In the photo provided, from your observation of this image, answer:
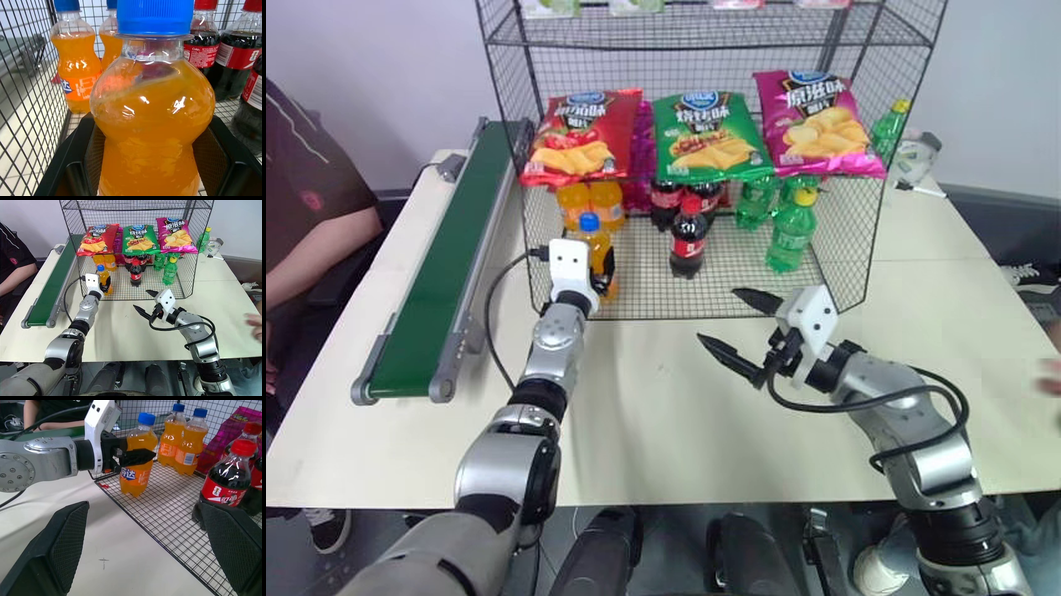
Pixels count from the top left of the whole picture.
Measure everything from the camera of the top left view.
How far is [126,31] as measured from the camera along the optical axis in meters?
0.062

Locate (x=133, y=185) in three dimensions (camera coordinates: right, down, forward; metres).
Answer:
(0.001, 0.045, 0.081)

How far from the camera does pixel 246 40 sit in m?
0.226

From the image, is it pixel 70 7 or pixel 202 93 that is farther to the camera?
pixel 70 7

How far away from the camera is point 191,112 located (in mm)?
64

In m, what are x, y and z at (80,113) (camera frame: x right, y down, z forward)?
(-0.084, 0.026, 0.271)

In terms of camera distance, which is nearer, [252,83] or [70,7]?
[252,83]

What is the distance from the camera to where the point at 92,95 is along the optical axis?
2.87 inches

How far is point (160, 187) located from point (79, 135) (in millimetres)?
49

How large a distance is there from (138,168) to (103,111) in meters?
0.034

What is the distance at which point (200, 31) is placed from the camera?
8.98 inches

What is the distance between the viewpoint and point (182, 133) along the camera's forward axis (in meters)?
0.064

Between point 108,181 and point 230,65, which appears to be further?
point 230,65

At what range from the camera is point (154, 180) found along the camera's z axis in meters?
0.079

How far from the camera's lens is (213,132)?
0.069 meters

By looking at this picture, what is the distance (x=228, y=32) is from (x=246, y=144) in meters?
0.160

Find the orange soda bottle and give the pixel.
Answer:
(153,123)

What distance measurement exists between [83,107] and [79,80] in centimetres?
4.9
